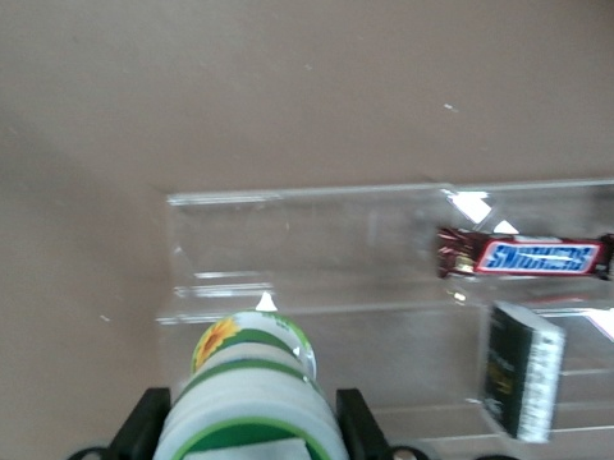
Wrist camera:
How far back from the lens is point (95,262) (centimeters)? 41.6 centimeters
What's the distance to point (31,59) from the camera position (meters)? 0.394 meters
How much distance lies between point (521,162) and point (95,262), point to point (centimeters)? 37.7 centimeters
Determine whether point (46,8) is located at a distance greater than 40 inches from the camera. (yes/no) no
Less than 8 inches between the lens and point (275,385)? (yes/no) yes
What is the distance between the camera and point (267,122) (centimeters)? 41.3 centimeters
